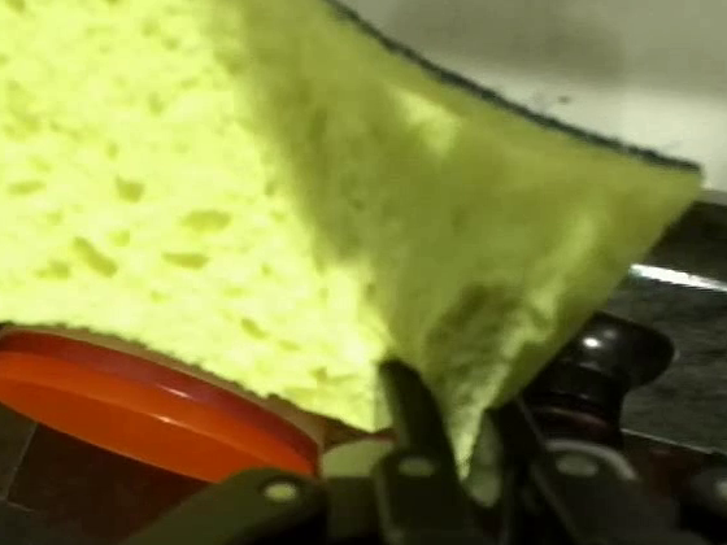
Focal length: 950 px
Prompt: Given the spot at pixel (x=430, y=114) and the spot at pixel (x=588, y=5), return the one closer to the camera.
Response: spot at pixel (x=430, y=114)

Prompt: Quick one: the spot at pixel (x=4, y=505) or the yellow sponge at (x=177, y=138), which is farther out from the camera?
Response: spot at pixel (x=4, y=505)

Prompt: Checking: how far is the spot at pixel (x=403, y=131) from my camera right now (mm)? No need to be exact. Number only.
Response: 156

